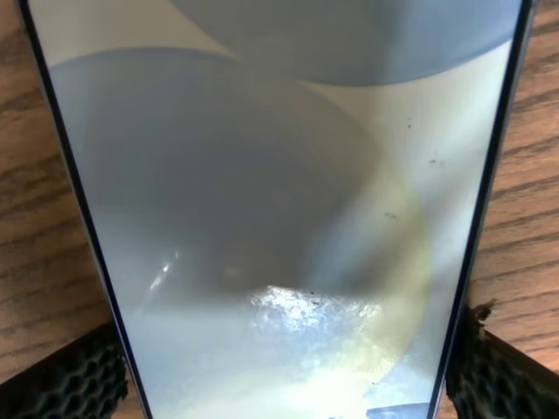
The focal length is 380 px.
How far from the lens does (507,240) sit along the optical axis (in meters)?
0.084

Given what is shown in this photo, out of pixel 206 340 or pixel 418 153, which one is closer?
pixel 418 153

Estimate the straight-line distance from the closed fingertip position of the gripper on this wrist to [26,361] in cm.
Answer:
6.6

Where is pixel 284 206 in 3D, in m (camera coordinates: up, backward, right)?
(0.001, -0.069, 0.001)

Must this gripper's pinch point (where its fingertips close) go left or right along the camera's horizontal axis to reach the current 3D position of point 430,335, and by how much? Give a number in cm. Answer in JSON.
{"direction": "right", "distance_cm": 3.6}

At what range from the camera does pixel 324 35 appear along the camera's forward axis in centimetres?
5.6

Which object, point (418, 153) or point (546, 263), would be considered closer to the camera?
point (418, 153)

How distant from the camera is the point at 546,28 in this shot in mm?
64

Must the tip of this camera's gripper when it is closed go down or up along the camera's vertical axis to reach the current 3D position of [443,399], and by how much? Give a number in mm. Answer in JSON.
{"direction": "down", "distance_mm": 20}

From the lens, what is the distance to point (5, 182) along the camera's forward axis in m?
0.075

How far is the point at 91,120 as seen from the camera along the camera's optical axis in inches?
2.41

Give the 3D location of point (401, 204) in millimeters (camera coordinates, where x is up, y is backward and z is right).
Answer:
(1, -69, 22)

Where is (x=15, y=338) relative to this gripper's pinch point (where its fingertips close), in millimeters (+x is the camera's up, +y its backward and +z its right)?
(1, 0, -66)

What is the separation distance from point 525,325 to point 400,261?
0.048m

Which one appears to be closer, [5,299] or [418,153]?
[418,153]

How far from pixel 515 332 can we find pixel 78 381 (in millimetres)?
103

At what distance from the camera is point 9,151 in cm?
7.3

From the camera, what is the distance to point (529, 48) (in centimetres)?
6.6

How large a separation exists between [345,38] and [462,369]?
0.074 m

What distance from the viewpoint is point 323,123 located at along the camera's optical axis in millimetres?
62

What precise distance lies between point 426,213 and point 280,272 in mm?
30

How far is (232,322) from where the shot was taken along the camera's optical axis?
0.082 meters

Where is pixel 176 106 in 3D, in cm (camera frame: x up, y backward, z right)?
(1.6, -6.0, -1.7)

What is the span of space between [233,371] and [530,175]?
0.255ft
